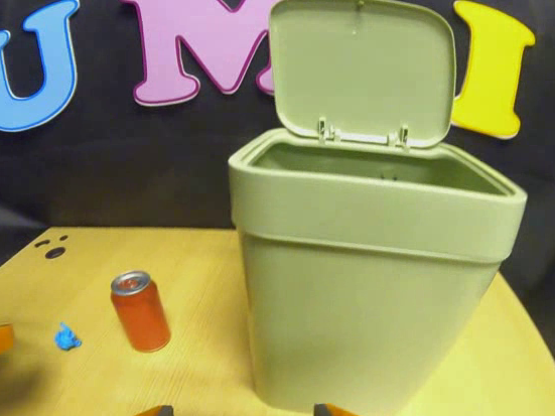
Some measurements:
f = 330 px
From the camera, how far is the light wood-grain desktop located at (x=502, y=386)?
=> 270 millimeters
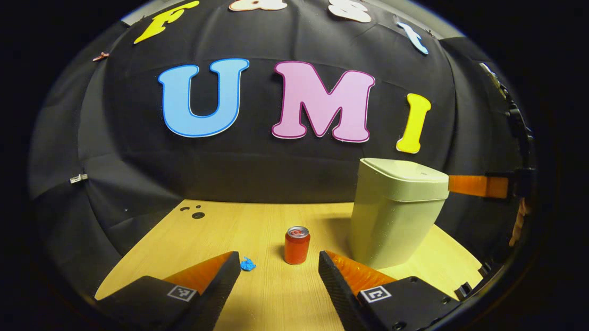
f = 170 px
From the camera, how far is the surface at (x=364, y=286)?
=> 78 millimeters
